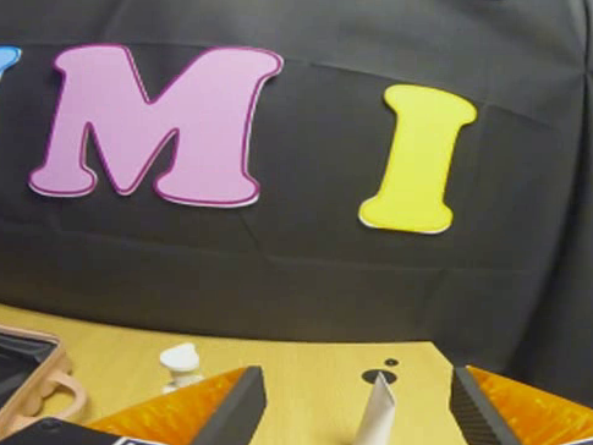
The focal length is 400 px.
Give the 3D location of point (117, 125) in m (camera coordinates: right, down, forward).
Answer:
(-0.272, -0.163, 0.523)

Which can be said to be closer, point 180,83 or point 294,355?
point 180,83

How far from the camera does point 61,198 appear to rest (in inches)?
21.18

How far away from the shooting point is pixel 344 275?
2.124 feet

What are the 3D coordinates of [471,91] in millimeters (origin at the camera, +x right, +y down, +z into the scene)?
(299, -268, 598)

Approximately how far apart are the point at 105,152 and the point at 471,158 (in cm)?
60.4

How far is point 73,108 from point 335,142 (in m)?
0.42

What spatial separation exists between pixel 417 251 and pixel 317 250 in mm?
180

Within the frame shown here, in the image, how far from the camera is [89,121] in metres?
0.52

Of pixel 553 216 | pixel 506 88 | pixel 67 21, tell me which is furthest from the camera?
pixel 553 216

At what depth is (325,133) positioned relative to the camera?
0.58 m

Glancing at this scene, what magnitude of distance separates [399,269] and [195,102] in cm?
46.1

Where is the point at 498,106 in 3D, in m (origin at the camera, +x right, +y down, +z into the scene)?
(0.360, -0.245, 0.611)

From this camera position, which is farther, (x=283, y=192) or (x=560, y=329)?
(x=560, y=329)

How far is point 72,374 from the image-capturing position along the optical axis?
1.577 feet

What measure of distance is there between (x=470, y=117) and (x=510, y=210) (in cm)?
22.4

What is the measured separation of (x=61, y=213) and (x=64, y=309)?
0.726 feet

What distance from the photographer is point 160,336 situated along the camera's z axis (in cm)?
65.2

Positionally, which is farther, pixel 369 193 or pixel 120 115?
pixel 369 193

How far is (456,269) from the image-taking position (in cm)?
67.9

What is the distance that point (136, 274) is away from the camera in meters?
0.60

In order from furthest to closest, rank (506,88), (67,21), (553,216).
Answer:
(553,216), (506,88), (67,21)

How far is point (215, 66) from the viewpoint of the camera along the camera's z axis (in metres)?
0.53
